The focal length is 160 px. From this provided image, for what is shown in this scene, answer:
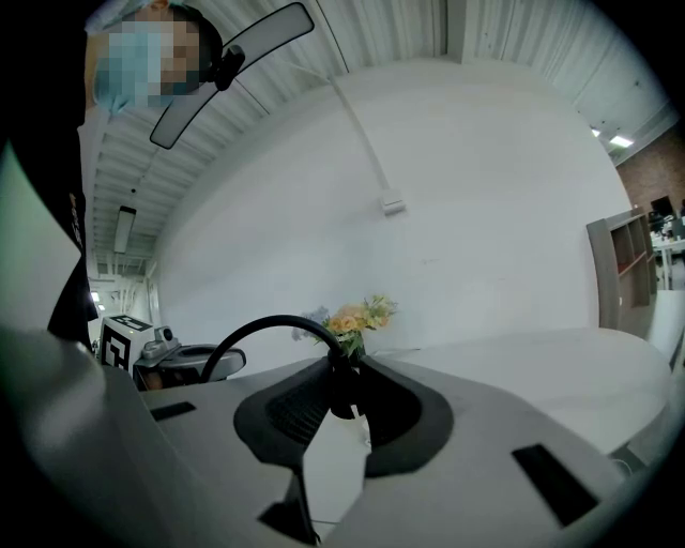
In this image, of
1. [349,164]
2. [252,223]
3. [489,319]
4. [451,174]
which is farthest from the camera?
[252,223]

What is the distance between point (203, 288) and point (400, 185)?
4.995 feet

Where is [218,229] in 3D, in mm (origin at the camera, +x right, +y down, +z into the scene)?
(-950, -348, 1010)

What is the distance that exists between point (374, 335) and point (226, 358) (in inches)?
22.46

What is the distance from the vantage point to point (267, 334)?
820 mm

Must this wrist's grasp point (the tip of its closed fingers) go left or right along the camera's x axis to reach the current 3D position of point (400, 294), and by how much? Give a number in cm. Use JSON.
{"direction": "right", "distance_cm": 22.5}

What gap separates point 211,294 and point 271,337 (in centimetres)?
66.6

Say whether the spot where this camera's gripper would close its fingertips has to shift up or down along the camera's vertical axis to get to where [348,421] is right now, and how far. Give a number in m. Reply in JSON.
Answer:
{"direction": "down", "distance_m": 0.283}

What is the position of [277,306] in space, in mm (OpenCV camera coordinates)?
(-349, 160, 793)

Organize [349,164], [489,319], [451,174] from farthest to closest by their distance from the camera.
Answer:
1. [349,164]
2. [451,174]
3. [489,319]

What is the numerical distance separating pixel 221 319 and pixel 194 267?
0.619 m

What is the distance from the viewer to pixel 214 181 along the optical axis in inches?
44.14

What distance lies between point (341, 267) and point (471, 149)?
0.844 metres

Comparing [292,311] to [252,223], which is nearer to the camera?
[292,311]

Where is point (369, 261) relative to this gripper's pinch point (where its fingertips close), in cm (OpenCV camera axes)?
(10.8, -11.1, 54.7)

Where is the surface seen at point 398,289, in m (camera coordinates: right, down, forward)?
(0.210, 0.054, 0.613)

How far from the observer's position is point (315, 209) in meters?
0.746

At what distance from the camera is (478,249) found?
0.521m

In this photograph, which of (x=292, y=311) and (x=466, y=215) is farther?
(x=292, y=311)

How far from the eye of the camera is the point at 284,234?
797 mm

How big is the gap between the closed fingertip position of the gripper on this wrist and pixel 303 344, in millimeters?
721

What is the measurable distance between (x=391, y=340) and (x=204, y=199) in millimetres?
1867

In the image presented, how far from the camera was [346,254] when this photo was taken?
0.686 metres

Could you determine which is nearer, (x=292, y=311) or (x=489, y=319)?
(x=489, y=319)

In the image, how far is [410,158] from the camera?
61.5 cm

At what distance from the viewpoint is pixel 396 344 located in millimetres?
606

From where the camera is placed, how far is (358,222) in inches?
26.60
